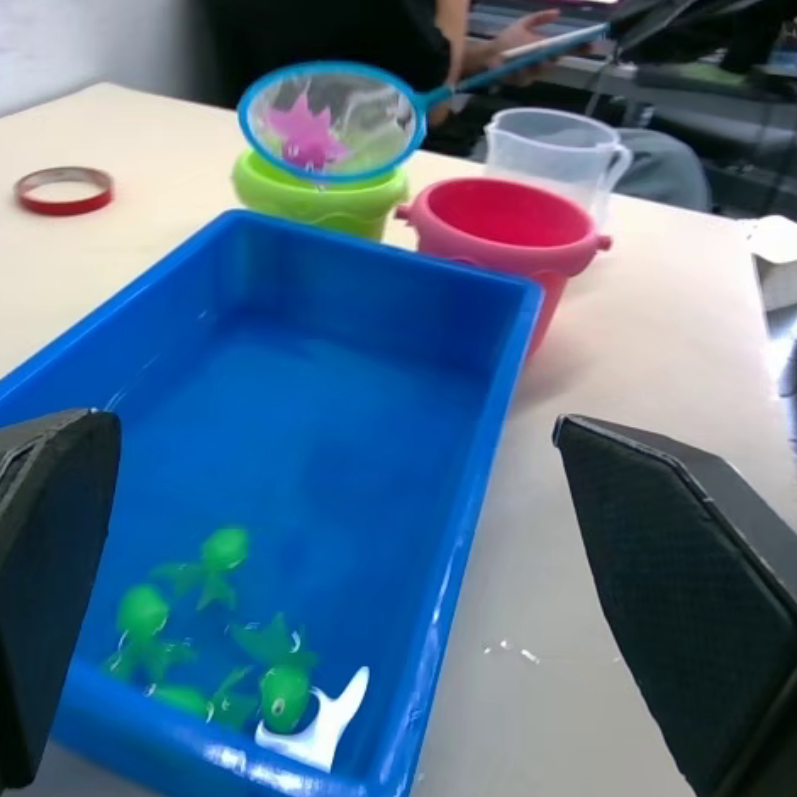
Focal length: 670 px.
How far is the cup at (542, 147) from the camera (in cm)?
55.8
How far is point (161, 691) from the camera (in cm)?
22.1
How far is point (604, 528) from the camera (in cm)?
8.6
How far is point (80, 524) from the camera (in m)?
0.079
